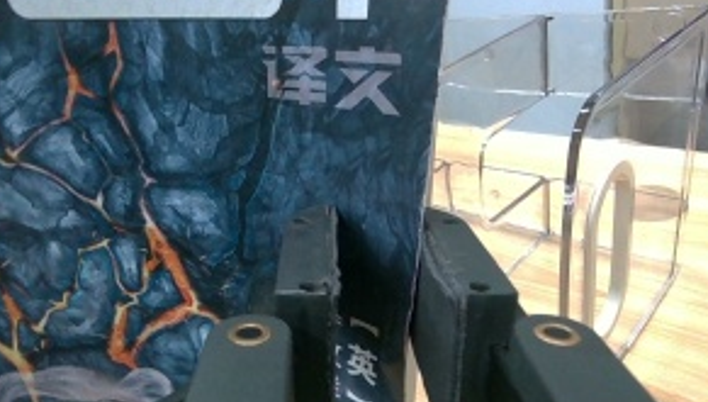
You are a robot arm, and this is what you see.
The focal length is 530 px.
What's the depth to the spot at pixel <682, 391>?
Around 9.3 in
the camera and the spot at pixel <590, 47> less than 5 in apart? Answer yes or no.
No
Please tell me the depth of the spot at pixel <103, 193> as seen from the camera.
Around 4.0 in
Please verify whether the lens is less than 2 in from the spot at pixel <395, 47>. Answer yes or no.
No
Which one's nearer, the spot at pixel <417, 171> or the spot at pixel <531, 361>?
The spot at pixel <531, 361>
